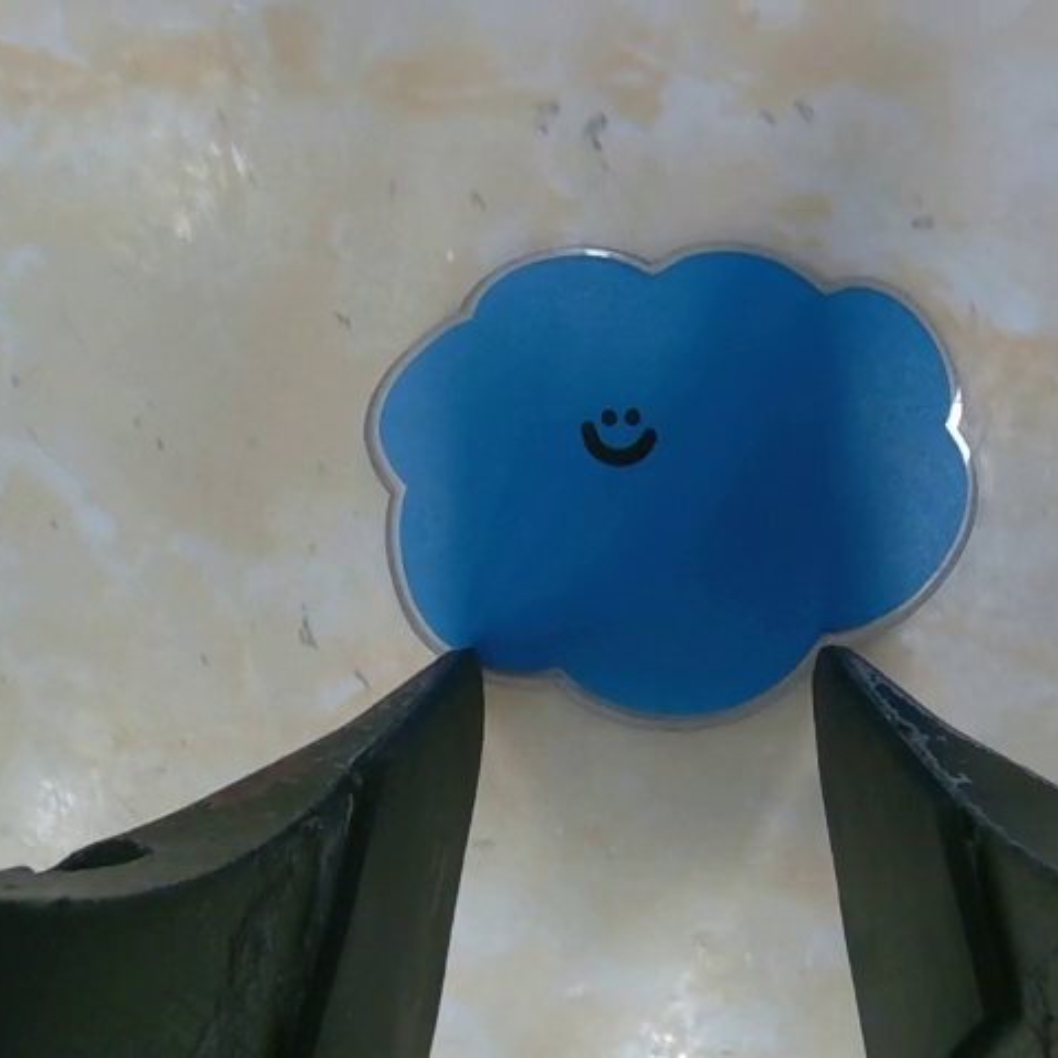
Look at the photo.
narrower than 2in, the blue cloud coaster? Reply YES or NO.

NO.

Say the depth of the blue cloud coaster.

5.6in, roughly.

